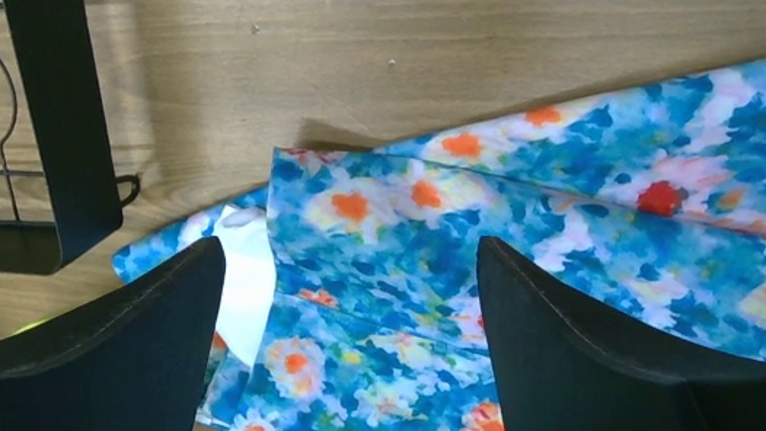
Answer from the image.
At what distance from the camera does the floral cloth at (600, 245) appear? (Unit: inches) Digits only. -> 10.4
To get my fingers lined up with the floral cloth at (600, 245), which way and how far do I move sideways? (Unit: inches) Digits only. Count right as positive. -> +4.5
